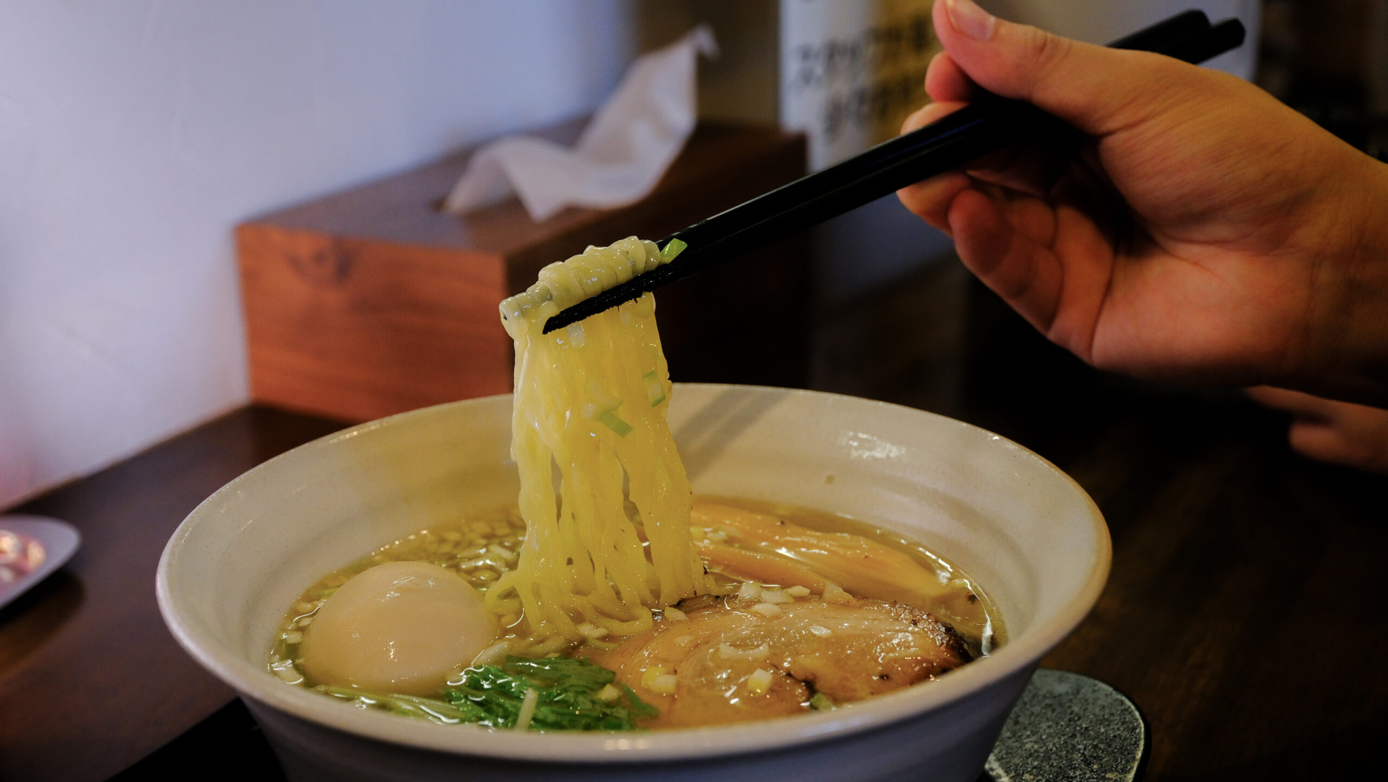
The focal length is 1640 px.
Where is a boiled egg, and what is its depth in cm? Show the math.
Position in the image: (396, 629)
Endpoints: (299, 652), (489, 611)
Span in pixels = sqrt((489 - 299)^2 + (652 - 611)^2) = 194 px
Physical span: about 4.3 cm
Distance from the camera = focal length * physical span / span in pixels = 1640 * 4.3 / 194 = 36.4 cm
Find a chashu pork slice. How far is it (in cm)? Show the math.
Position in the image: (781, 652)
Endpoints: (591, 660), (961, 641)
Span in pixels = sqrt((961 - 591)^2 + (660 - 641)^2) = 370 px
Physical span: about 8.0 cm
Distance from the camera = focal length * physical span / span in pixels = 1640 * 8.0 / 370 = 35.5 cm
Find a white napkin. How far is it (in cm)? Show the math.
Position in the image: (603, 145)
Endpoints: (450, 211), (717, 53)
Span in pixels = sqrt((717 - 450)^2 + (211 - 53)^2) = 310 px
Physical span: about 12.8 cm
Distance from the camera = focal length * physical span / span in pixels = 1640 * 12.8 / 310 = 67.7 cm
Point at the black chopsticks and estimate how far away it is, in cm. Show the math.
Position in the image: (888, 167)
Endpoints: (544, 328), (1238, 23)
Span in pixels = sqrt((1238 - 544)^2 + (328 - 23)^2) = 758 px
Physical span: about 18.6 cm
Distance from the camera = focal length * physical span / span in pixels = 1640 * 18.6 / 758 = 40.2 cm
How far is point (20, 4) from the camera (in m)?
0.50
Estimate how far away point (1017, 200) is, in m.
0.54
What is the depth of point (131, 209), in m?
0.55
